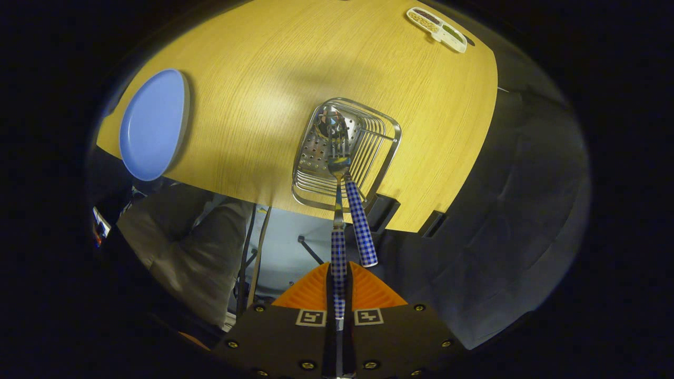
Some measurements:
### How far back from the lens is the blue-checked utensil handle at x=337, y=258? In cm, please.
12.2 centimeters

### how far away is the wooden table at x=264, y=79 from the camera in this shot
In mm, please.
158 millimeters

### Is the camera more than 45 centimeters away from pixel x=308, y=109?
no

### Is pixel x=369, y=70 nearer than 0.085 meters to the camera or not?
no

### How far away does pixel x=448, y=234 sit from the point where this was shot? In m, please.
0.459 meters

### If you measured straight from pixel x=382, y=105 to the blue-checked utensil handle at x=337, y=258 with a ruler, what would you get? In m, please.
0.230 meters

